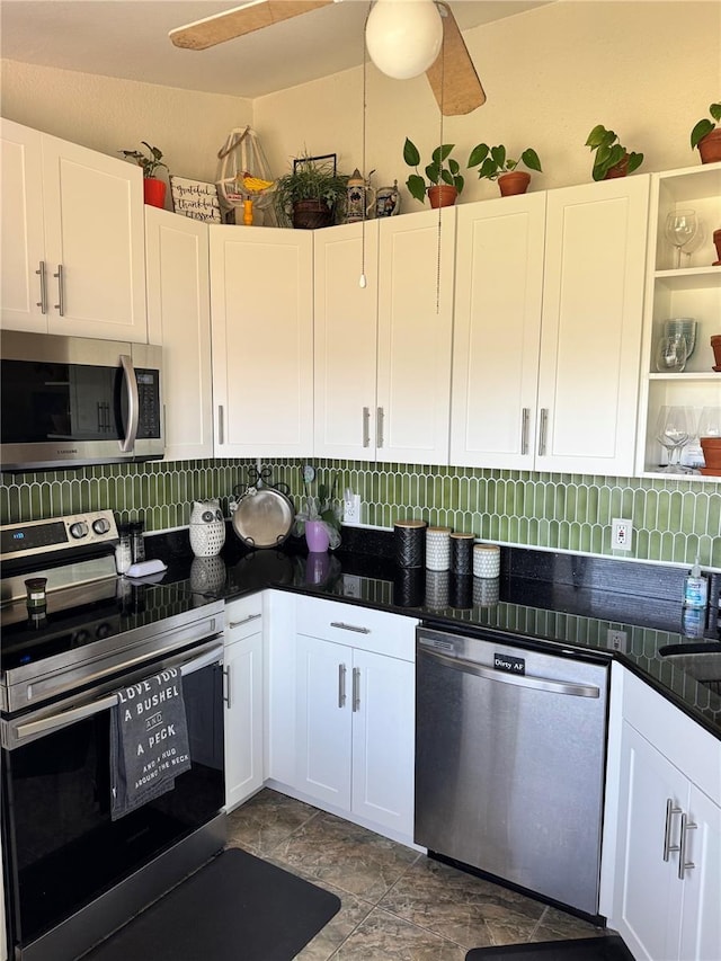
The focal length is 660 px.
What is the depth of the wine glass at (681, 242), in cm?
213.3
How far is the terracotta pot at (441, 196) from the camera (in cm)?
248.2
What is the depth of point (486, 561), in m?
2.619
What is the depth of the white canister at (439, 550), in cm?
272.1
